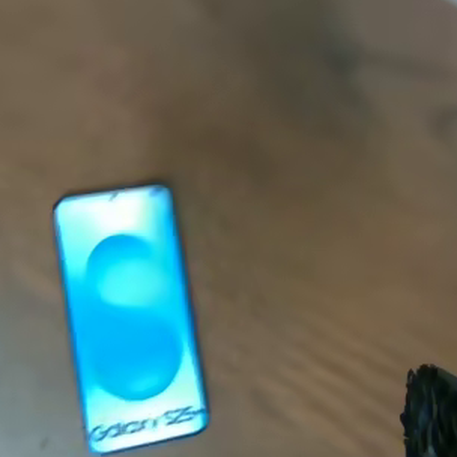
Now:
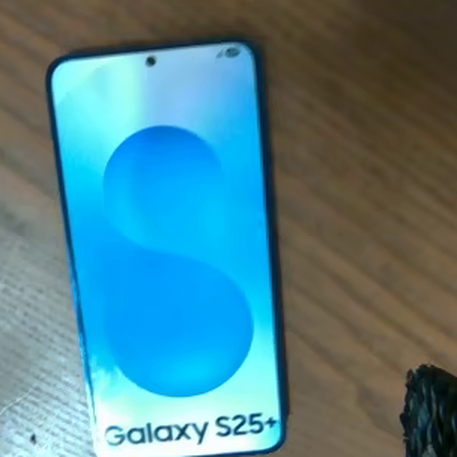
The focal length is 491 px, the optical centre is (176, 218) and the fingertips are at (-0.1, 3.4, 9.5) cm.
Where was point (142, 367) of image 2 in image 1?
[115, 381]
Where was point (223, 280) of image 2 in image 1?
[160, 323]
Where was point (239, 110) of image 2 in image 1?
[163, 224]
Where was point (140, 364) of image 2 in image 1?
[115, 379]
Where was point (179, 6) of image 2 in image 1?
[126, 167]
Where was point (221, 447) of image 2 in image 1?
[168, 433]
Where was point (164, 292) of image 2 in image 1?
[126, 332]
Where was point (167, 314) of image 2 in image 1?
[129, 346]
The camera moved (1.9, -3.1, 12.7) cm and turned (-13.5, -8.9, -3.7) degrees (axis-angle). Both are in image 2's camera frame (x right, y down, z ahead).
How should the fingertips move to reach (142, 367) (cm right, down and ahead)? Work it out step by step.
Same point in image 1: (115, 381)
Lens distortion: small
Corrected for the turn = (115, 381) rotated by (13.5, 8.9, 3.7) degrees = (187, 257)
Parallax in y = 257 - 367 = -110 px
Pixels from centre = 257 - 218 = 39 px
Depth = (focal length · move down - pixels from centre · move ahead) / parallax = (491 · (-3.1) - 39 · 12.7) / (-110) = (-1522.1 - 495.3) / (-110) = -2017.4 / (-110) = 18.3 cm
Right of the camera = (x - centre x) · depth / focal length = (142 - 176) · 18.3 / 491 = -1.3 cm
Down from the camera = (y - centre y) · depth / focal length = (367 - 218) · 18.3 / 491 = 5.6 cm
Offset = (right, down, depth) - fingertips = (-1.3, 5.6, 18.3) - (-0.1, 3.4, 9.5) = (-1.2, 2.2, 8.8) cm
Is that point where the fingertips would close? no
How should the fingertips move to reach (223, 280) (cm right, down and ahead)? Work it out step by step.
Same point in image 1: (160, 323)
Lens distortion: small
Corrected for the turn = (160, 323) rotated by (13.5, 8.9, 3.7) degrees = (233, 207)
Parallax in y = 207 - 280 = -73 px
Pixels from centre = 207 - 218 = -11 px
Depth = (focal length · move down - pixels from centre · move ahead) / parallax = (491 · (-3.1) - (-11) · 12.7) / (-73) = (-1522.1 - (-139.7)) / (-73) = -1382.4 / (-73) = 18.9 cm
Right of the camera = (x - centre x) · depth / focal length = (223 - 176) · 18.9 / 491 = 1.8 cm
Down from the camera = (y - centre y) · depth / focal length = (280 - 218) · 18.9 / 491 = 2.4 cm
Offset = (right, down, depth) - fingertips = (1.8, 2.4, 18.9) - (-0.1, 3.4, 9.5) = (1.9, -1.0, 9.4) cm
Is that point where the fingertips would close? no
